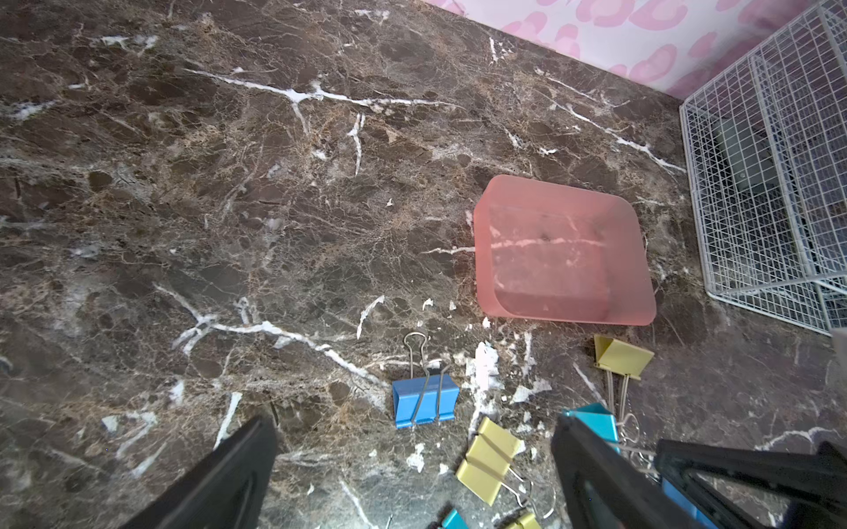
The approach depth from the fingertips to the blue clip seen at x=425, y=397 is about 4.0 inches.
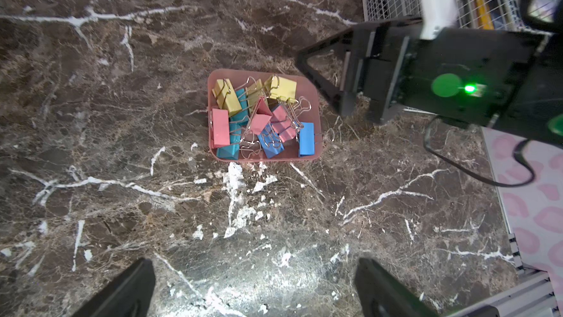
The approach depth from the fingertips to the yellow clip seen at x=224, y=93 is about 10.3 inches.
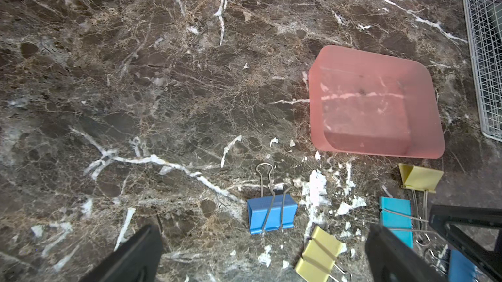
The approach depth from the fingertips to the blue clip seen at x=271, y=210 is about 4.0 inches.
